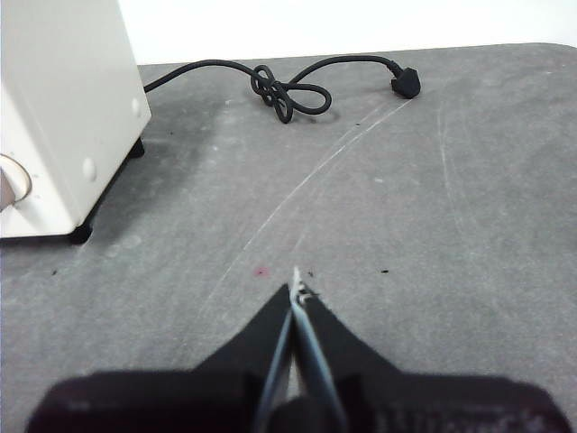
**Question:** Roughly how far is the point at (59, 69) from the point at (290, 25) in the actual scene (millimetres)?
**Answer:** around 444 mm

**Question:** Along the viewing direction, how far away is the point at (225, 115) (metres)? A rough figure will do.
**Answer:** around 0.49 m

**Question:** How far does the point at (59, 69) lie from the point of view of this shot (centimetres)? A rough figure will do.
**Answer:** around 26 cm

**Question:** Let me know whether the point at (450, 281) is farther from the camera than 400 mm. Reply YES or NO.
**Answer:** NO

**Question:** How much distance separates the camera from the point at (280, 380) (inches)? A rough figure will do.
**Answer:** around 4 in

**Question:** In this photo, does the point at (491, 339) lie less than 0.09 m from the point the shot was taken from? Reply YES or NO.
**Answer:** NO

